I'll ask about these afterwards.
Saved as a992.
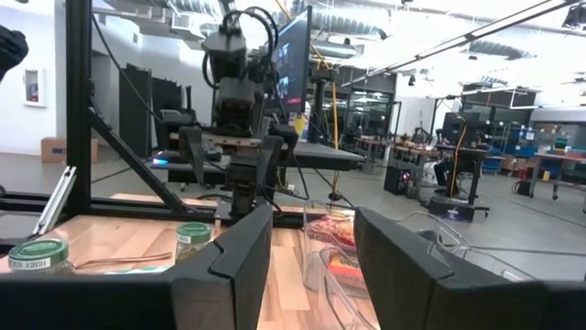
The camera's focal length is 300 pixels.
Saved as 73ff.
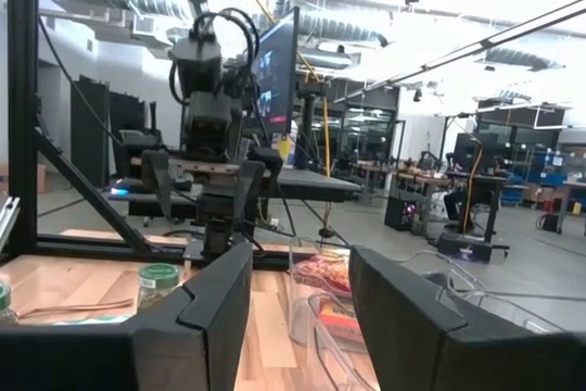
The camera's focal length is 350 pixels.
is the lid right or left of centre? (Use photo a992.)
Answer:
left
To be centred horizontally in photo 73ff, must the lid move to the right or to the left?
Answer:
right
